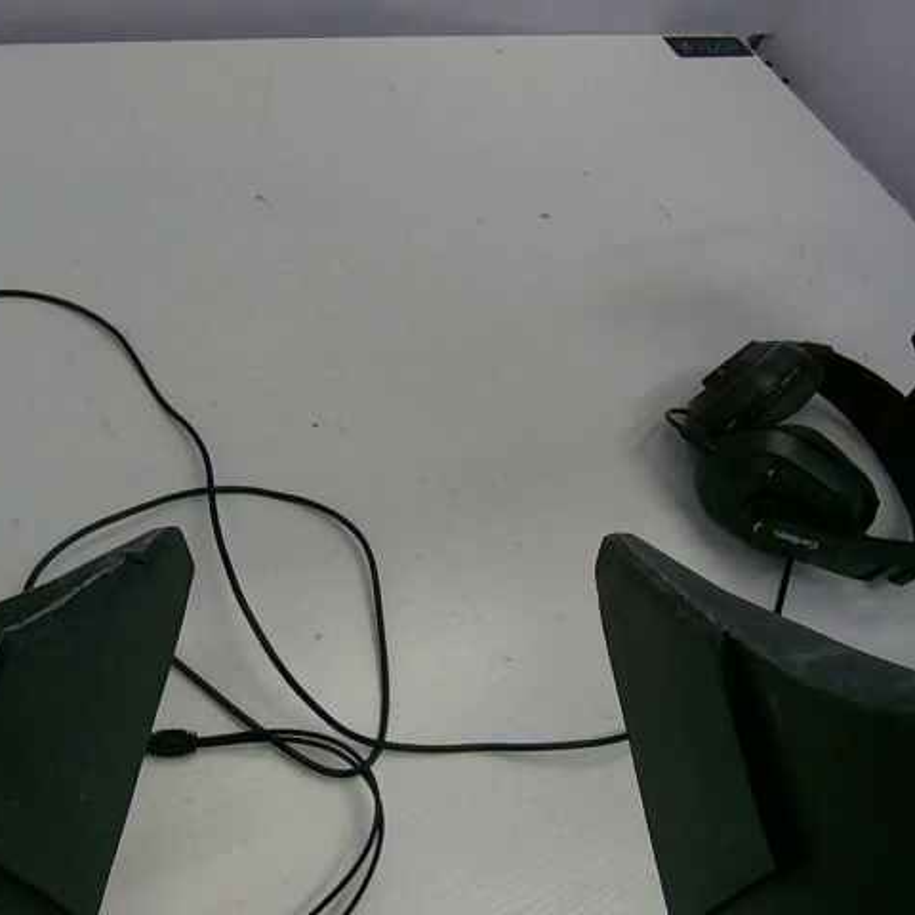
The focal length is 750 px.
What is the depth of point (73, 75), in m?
0.501
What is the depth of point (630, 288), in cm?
53.7
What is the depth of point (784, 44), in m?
0.819
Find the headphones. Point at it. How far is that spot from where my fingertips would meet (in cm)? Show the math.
Where the fingertips would meet: pixel (389, 549), depth ~ 14.9 cm
Headphones: pixel (776, 481), depth ~ 40.8 cm
Forward = object depth - fingertip depth = 40.8 - 14.9 = 25.9 cm
Right of the fingertips ~ 20.3 cm
Down from the fingertips ~ -0.8 cm
Total distance = sqrt(forward**2 + right**2 + down**2) = sqrt(25.9**2 + 20.3**2 + (-0.8)**2) = 32.9 cm
